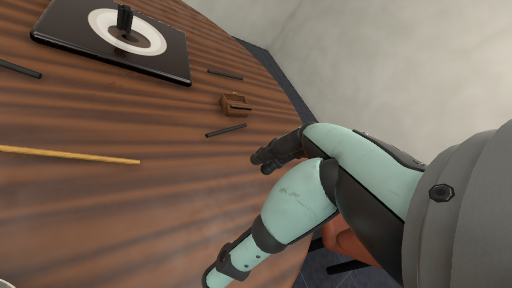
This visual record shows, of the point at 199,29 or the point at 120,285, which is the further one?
the point at 199,29

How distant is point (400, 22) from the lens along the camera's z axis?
213.4 cm

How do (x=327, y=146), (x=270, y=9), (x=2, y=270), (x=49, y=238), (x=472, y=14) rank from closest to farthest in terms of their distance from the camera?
1. (x=327, y=146)
2. (x=2, y=270)
3. (x=49, y=238)
4. (x=472, y=14)
5. (x=270, y=9)

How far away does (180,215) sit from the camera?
375 millimetres

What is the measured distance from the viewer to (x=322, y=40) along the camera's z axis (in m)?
2.795

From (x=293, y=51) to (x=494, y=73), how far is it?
2230 mm

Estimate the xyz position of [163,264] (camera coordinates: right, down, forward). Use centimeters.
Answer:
(-14.7, 19.2, 31.7)

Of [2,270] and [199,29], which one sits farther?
[199,29]

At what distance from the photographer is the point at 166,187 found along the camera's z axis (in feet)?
1.285

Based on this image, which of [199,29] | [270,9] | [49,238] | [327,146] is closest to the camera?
[327,146]

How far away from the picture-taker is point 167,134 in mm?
466

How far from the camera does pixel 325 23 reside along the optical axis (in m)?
2.752

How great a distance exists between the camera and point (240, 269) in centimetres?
9.6

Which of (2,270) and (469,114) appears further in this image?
(469,114)

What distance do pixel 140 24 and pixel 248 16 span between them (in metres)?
2.725

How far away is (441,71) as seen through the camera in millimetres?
1915

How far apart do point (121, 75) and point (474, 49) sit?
2672 millimetres

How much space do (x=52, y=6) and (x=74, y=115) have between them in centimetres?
31.6

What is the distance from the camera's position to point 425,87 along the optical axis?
2.005m

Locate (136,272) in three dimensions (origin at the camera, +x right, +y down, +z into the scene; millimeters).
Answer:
(-176, 190, 294)

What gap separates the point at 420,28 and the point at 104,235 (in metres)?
2.873

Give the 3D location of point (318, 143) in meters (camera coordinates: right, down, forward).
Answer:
(0.029, 0.000, 0.092)

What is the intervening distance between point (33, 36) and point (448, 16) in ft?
9.388
